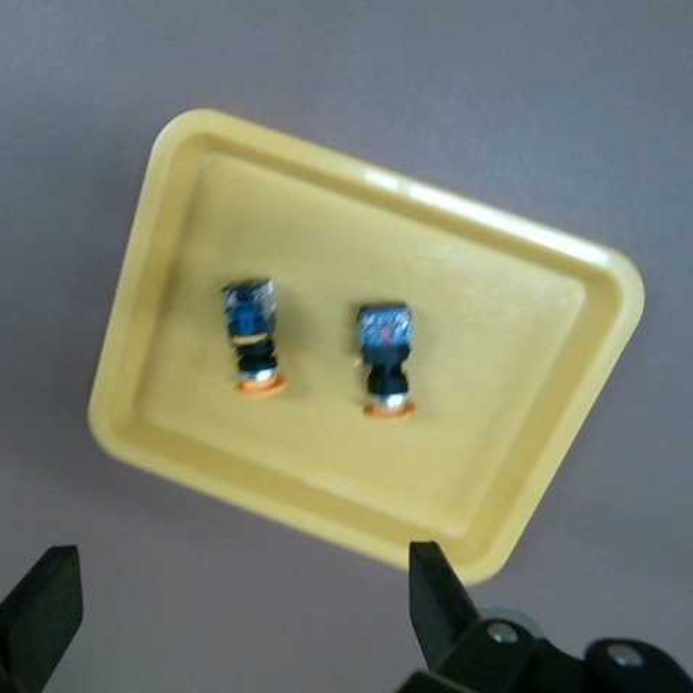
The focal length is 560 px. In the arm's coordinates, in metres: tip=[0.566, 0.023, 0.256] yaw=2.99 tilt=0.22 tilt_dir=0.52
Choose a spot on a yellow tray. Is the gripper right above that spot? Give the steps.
Yellow tray: at (527, 309)
Where the gripper would land: (323, 342)
Error right in the picture ≈ 0.141 m
Error up in the picture ≈ 0.027 m
Picture right, in the arm's axes = (cos(yaw), sin(yaw)) = (cos(2.99), sin(2.99)) = (-0.989, 0.151)
Picture up, in the arm's axes = (-sin(yaw), cos(yaw)) = (-0.151, -0.989)
Move = error right · picture right + error up · picture up = 0.141 · (-0.989, 0.151) + 0.027 · (-0.151, -0.989) = (-0.144, -0.005) m
Target = tip + move = (0.566, 0.023) + (-0.144, -0.005) = (0.422, 0.018) m
Length of the move = √((-0.144)² + (-0.005)²) = 0.144 m
Lined up (within 0.02 m)? 0.144 ≥ 0.02, so no
